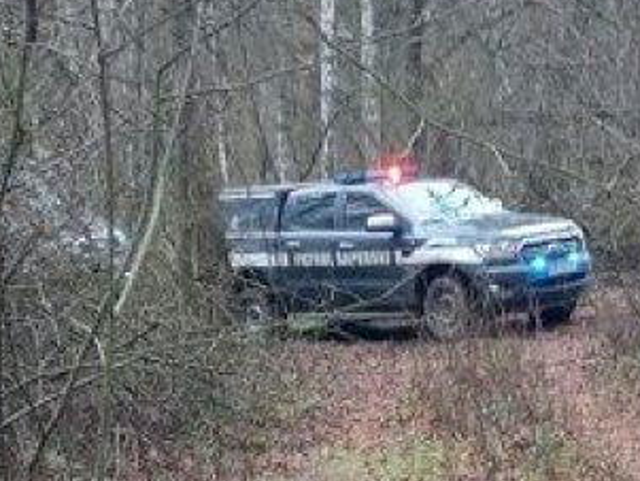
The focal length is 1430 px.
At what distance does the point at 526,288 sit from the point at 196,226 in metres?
4.02

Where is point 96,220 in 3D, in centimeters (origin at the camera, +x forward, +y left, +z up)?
(539, 83, 8)

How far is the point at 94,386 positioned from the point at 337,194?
10.8 metres

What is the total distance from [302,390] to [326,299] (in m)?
2.56

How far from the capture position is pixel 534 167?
13.1 ft

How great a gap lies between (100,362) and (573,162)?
9326mm

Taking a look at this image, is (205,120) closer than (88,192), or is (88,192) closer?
(88,192)

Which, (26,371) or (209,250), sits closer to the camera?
(26,371)

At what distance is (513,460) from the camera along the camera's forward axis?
30.1 ft

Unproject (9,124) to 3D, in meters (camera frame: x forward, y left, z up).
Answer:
(4.70, 1.00, 0.38)

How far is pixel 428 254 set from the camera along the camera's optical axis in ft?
48.0

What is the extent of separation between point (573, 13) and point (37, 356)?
8455 millimetres

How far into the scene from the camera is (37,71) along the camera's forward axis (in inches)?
213

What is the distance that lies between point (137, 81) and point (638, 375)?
8.09m

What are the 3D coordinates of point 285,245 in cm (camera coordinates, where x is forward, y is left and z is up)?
(1564, 36, -6)

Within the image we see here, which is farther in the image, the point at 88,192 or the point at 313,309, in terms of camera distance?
the point at 313,309

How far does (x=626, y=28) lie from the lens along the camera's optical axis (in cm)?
1110

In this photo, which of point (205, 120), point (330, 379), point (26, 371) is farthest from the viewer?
point (330, 379)

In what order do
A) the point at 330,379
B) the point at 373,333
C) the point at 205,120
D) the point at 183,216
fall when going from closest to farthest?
1. the point at 205,120
2. the point at 183,216
3. the point at 330,379
4. the point at 373,333

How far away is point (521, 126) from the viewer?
15.8 metres

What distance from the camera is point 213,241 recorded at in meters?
12.6

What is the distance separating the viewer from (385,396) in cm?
1271

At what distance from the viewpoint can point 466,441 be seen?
33.0 ft
